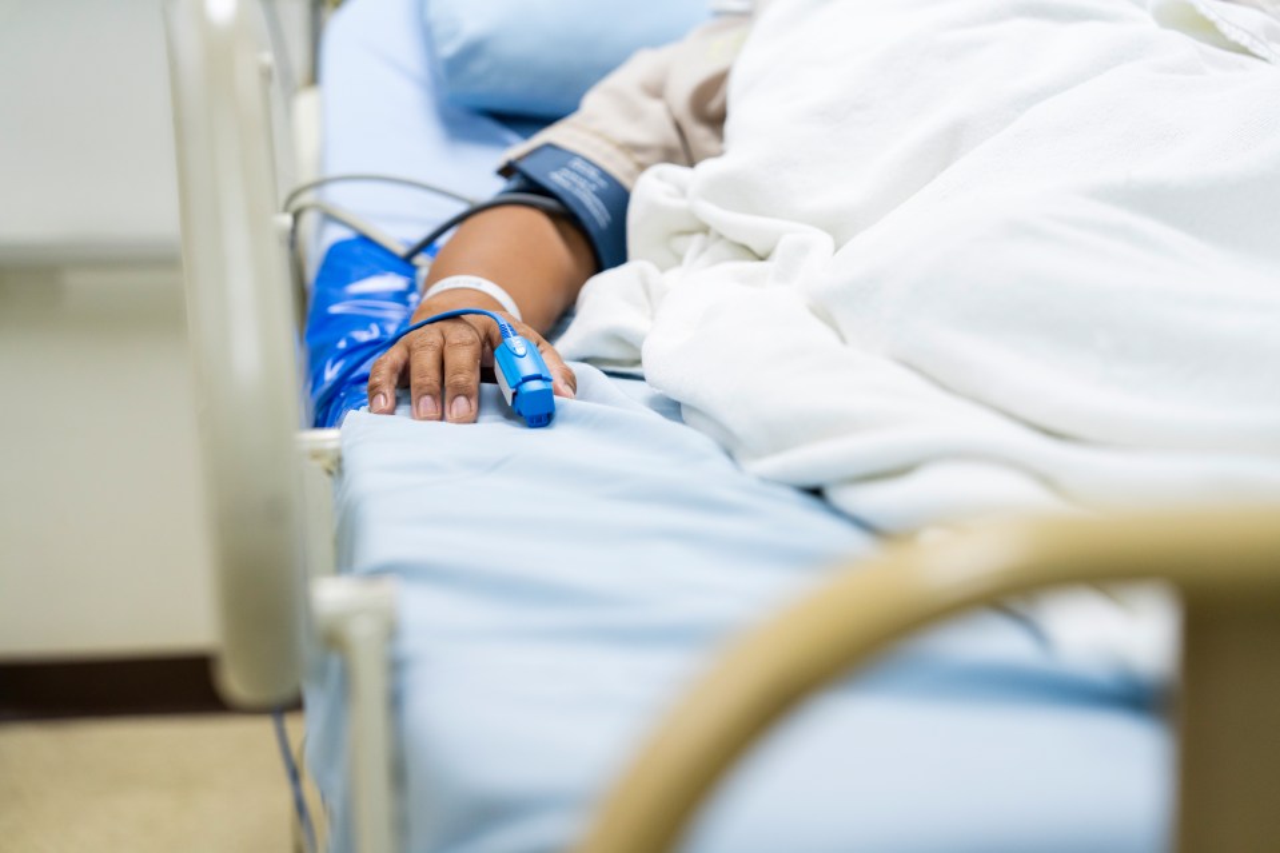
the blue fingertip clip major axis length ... 0.06 m
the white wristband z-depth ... 1.39 m
